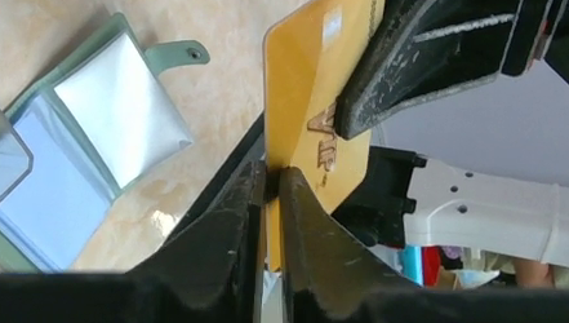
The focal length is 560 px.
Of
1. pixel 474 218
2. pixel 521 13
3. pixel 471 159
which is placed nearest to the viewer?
pixel 521 13

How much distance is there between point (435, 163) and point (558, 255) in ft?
0.396

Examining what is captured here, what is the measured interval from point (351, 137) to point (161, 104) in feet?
0.756

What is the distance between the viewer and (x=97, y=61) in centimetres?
33.4

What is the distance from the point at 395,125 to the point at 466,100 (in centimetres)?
11.6

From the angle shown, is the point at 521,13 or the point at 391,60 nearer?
the point at 391,60

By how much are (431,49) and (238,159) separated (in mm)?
357

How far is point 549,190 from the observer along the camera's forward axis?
0.463 meters

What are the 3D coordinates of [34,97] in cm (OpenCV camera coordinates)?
(-14.4, -3.7, 31.3)

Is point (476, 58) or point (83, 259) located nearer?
point (476, 58)

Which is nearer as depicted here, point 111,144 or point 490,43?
point 490,43

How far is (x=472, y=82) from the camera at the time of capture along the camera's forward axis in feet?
0.645

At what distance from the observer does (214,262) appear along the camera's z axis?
0.274 feet

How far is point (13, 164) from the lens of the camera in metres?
0.304

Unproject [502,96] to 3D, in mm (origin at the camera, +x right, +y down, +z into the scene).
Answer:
(297, -90, 763)

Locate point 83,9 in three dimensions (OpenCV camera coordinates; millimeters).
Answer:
(-129, -97, 345)

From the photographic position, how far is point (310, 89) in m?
0.143

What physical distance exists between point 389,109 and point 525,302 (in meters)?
0.143

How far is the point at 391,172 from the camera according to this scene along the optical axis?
0.507 m

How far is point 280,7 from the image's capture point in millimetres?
578

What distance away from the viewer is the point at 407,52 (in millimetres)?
167

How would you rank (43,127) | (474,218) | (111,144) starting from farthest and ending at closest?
(474,218)
(111,144)
(43,127)

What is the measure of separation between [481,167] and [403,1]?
74.0cm
